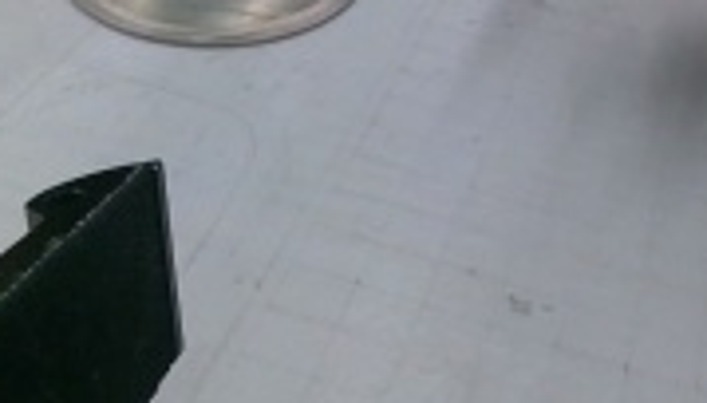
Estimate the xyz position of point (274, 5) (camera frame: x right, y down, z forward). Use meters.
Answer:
(-0.035, -0.091, 0.402)

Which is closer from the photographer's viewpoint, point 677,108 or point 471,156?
point 471,156

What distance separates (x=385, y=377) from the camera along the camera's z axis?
0.274 m

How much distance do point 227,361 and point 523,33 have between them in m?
0.220

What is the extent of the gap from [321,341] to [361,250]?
0.040 meters

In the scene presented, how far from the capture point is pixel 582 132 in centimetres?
35.8

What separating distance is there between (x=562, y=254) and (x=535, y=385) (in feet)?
0.191

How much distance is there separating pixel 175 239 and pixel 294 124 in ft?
0.238

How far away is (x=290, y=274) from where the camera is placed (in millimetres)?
300

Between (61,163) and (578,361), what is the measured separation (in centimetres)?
20.0

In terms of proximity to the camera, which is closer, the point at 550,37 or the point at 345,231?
the point at 345,231

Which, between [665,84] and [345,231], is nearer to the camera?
[345,231]

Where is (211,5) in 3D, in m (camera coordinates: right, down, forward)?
(-0.063, -0.089, 0.398)

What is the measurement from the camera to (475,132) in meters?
0.355

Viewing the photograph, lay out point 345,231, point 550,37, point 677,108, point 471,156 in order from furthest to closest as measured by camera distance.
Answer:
point 550,37 > point 677,108 > point 471,156 > point 345,231

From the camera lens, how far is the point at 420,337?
284mm

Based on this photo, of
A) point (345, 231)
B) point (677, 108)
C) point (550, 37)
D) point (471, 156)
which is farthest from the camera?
point (550, 37)

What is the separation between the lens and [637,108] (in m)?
0.371

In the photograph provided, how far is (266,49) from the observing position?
386 mm

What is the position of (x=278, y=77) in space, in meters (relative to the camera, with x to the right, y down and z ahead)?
(-0.031, -0.054, 0.373)

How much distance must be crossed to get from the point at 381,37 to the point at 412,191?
9.9 centimetres

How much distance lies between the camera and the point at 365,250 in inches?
12.16

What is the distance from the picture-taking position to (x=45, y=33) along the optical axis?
1.260 ft
